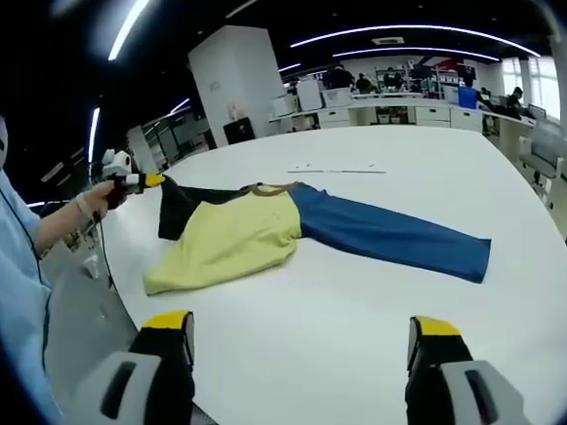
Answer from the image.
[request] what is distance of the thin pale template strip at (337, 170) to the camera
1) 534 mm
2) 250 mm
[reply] 1
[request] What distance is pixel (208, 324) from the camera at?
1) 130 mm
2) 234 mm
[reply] 2
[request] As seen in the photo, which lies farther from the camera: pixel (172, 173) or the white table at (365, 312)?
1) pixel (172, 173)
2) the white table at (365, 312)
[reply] 1
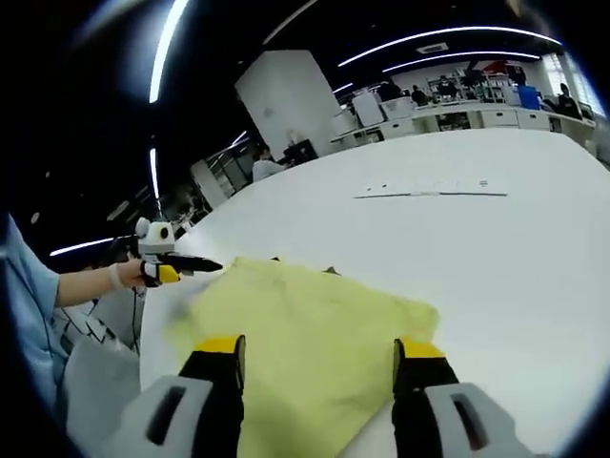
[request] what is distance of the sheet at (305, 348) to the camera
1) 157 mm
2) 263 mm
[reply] 1
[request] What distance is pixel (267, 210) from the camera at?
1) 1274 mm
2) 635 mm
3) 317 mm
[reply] 2
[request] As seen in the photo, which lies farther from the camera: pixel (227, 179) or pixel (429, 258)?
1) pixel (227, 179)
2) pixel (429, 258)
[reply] 1
